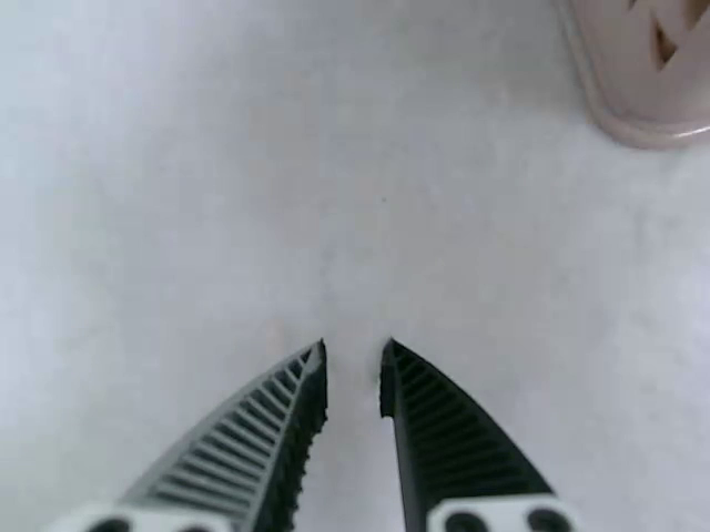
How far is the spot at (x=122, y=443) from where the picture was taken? 6.5 inches
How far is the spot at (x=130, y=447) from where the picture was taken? 6.5 inches
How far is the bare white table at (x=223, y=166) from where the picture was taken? 6.5 inches
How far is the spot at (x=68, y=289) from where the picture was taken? 6.7 inches
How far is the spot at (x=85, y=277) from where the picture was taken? 6.7 inches
